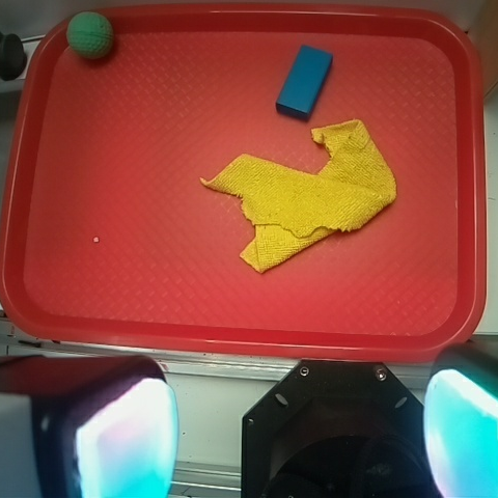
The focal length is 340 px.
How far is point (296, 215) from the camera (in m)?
0.291
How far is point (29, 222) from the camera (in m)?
0.299
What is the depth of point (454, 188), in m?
0.296
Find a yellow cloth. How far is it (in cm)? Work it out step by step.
Location: (310, 198)
Edges: (246, 216), (381, 154)
Size in pixels = √((381 - 246)² + (216 - 154)²) = 149 px
True size ≈ 12.7 cm
Depth = focal length × true size / size in pixels = 340 × 12.7 / 149 = 29.0 cm
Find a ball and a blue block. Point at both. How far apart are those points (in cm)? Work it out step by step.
Ball: pixel (90, 34), depth ≈ 29.3 cm
Blue block: pixel (305, 82), depth ≈ 29.6 cm
Gap across the image ≈ 20.3 cm
Depth gap = 29.6 - 29.3 = 0.3 cm
Distance = √(gap across the image² + depth gap²) = √(20.3² + 0.3²) = 20.3 cm
